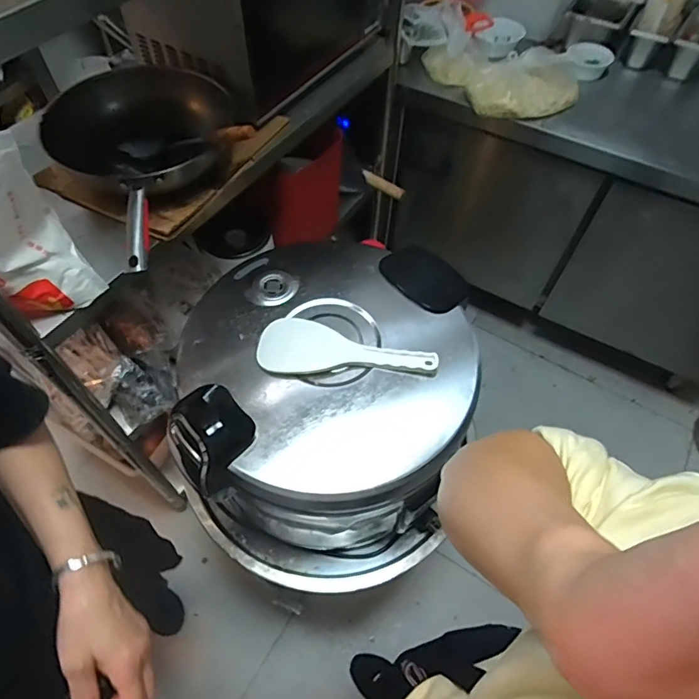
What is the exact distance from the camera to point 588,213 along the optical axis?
1388 mm

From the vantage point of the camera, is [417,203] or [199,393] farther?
[417,203]

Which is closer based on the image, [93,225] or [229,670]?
[93,225]

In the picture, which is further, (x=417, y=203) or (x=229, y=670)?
(x=417, y=203)

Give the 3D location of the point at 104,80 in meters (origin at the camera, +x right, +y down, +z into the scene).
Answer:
(-0.462, -0.506, 0.891)

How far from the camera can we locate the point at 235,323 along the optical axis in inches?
28.77

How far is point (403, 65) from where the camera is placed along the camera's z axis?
1425 mm

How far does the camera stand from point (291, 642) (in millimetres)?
1327

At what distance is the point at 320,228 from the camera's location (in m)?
1.320

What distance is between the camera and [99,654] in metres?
0.420

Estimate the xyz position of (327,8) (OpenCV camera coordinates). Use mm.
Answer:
(-55, -819, 1158)

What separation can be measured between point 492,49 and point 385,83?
0.443 metres

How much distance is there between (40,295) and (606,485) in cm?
73.0

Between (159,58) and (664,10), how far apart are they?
1.384m

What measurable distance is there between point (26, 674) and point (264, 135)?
0.924 m

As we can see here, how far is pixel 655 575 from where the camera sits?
11.4 centimetres

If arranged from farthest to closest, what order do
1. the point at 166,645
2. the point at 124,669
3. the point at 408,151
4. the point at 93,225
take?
the point at 408,151 > the point at 166,645 > the point at 93,225 > the point at 124,669

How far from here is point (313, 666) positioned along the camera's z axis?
4.316 feet

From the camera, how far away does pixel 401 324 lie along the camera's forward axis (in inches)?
28.94

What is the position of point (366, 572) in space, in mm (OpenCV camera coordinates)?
(29, 386, 844)

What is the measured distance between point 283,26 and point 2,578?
125.8 cm

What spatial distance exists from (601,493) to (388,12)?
129.9 centimetres

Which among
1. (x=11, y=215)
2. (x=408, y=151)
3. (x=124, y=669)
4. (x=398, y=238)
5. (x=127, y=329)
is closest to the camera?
(x=124, y=669)
